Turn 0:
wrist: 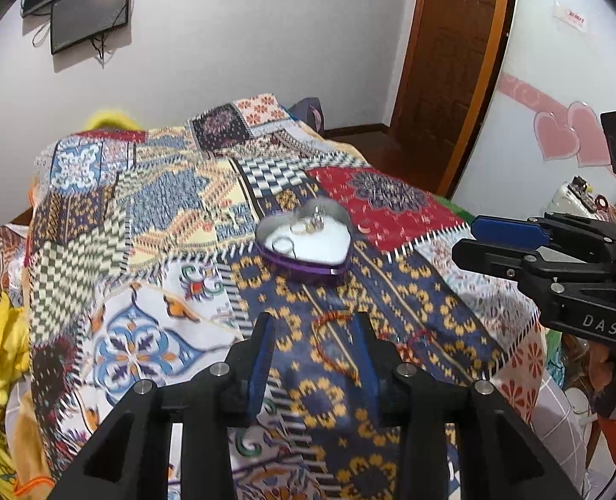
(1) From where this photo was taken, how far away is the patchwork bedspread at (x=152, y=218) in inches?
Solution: 11.7 in.
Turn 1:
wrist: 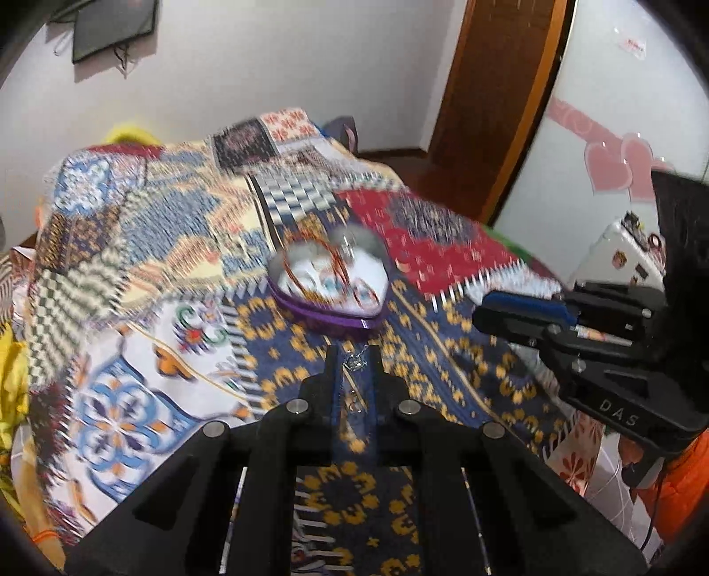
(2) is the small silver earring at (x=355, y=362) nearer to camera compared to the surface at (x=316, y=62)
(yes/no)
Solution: Yes.
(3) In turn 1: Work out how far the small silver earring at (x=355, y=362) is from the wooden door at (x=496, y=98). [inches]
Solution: 75.8 in.
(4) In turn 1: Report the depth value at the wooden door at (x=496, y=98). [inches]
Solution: 50.7 in.
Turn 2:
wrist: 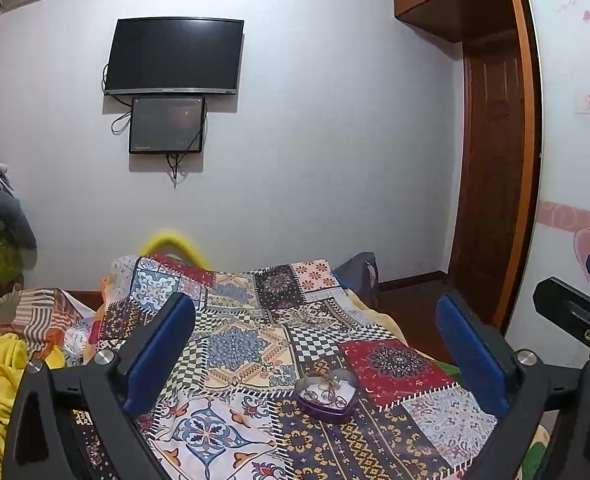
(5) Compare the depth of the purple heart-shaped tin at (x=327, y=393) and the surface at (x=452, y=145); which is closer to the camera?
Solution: The purple heart-shaped tin at (x=327, y=393).
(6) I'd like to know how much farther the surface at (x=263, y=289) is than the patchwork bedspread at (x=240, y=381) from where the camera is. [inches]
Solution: 20.5 in.
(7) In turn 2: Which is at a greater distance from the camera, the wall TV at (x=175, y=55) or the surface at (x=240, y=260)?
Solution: The surface at (x=240, y=260).
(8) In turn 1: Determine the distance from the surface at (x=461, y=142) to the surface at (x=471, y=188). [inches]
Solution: 14.3 in.
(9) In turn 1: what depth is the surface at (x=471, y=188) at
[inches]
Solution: 70.3 in.
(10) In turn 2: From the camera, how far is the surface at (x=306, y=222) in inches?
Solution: 69.2 in.
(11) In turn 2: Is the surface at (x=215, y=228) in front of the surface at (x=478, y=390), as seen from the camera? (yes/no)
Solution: No.
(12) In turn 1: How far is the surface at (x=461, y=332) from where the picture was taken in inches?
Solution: 7.9 in.
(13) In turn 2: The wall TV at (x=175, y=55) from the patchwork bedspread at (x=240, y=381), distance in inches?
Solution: 58.1 in.
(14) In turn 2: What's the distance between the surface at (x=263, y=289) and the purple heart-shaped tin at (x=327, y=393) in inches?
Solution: 22.7 in.
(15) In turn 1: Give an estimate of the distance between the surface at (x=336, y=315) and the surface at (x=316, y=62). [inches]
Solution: 59.7 in.
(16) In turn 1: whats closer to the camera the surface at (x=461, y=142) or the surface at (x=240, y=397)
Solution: The surface at (x=240, y=397).
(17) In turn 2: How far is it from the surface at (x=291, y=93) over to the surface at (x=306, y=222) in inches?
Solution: 30.3 in.
